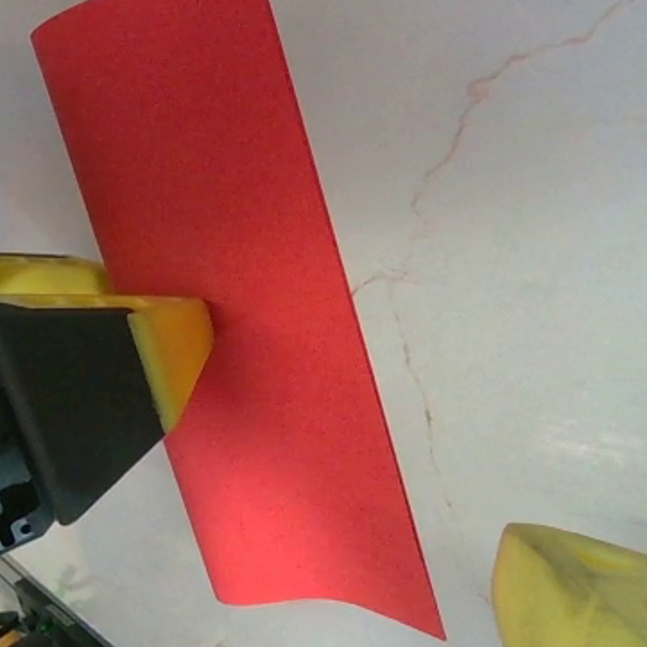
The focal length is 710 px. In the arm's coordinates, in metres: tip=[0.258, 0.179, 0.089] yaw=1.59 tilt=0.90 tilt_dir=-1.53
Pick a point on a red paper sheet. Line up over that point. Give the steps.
Red paper sheet: at (165, 69)
Where the gripper would land: (548, 358)
Error right in the image ~ -0.129 m
Error up in the image ~ 0.037 m
Image right, in the arm's axes = (cos(yaw), sin(yaw)) = (cos(1.59), sin(1.59)) = (-0.019, 1.000)
Image up, in the arm's axes = (-sin(yaw), cos(yaw)) = (-1.000, -0.019)
Move = error right * image right + error up * image up = -0.129 * (-0.019, 1.000) + 0.037 * (-1.000, -0.019) = (-0.035, -0.130) m
Target = tip + move = (0.258, 0.179) + (-0.035, -0.130) = (0.223, 0.049) m
Length of the move = sqrt((-0.035)**2 + (-0.130)**2) = 0.135 m
Lined up already (within 0.02 m)? 0.135 >= 0.02, so no
